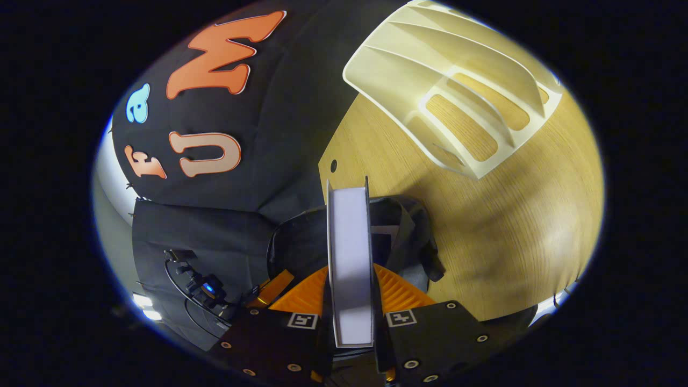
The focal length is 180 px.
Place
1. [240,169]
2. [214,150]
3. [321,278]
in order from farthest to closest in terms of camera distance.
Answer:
[240,169] > [214,150] > [321,278]

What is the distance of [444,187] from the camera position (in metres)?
0.276

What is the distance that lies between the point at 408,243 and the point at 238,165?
2.442 feet

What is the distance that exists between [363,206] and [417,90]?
31.7 cm

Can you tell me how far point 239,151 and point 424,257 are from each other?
2.422ft

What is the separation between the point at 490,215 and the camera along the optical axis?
0.626ft

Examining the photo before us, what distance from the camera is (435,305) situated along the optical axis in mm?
64

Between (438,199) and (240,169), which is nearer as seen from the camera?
(438,199)

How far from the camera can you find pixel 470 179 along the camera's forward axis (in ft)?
0.742

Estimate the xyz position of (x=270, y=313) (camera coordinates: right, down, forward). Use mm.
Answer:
(-38, 66, 62)

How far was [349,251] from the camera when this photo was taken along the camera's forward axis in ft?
0.403

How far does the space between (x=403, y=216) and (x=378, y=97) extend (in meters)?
0.219

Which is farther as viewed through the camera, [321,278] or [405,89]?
[405,89]

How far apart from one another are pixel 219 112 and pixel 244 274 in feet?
3.062

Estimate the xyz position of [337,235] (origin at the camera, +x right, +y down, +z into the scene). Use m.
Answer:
(-0.006, 0.032, 0.128)

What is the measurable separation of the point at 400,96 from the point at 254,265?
3.603 ft

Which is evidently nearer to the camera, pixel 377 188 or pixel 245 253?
pixel 377 188

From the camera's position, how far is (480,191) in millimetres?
209

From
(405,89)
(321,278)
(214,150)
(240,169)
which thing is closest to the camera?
(321,278)

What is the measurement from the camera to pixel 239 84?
328 mm

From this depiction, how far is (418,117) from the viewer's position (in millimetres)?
285

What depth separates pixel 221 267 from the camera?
2.373 feet

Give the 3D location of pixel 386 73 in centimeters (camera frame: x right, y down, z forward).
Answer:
(7.2, -25.4, 22.8)
